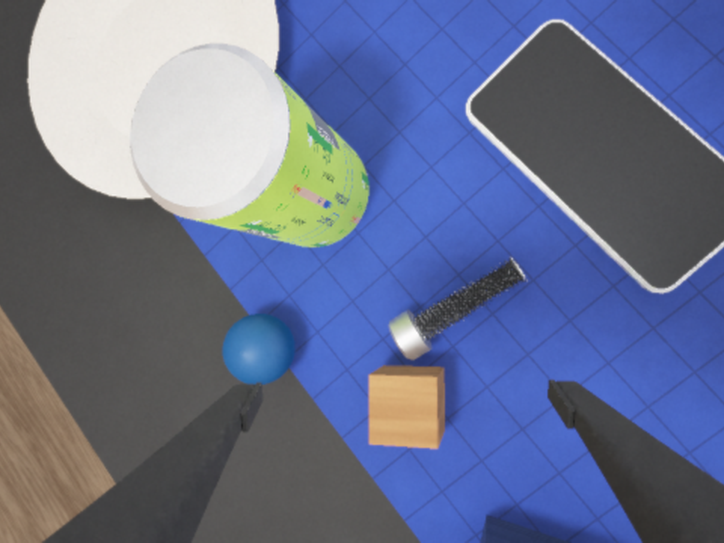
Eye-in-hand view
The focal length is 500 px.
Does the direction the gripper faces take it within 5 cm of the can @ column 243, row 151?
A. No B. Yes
A
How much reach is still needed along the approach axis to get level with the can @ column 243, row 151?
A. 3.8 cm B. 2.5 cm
A
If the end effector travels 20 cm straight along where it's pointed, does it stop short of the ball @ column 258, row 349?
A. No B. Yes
A
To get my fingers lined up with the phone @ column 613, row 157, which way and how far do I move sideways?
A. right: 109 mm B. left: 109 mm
A
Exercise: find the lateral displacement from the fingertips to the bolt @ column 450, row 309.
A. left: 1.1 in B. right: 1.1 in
B
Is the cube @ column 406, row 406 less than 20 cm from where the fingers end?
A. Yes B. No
A
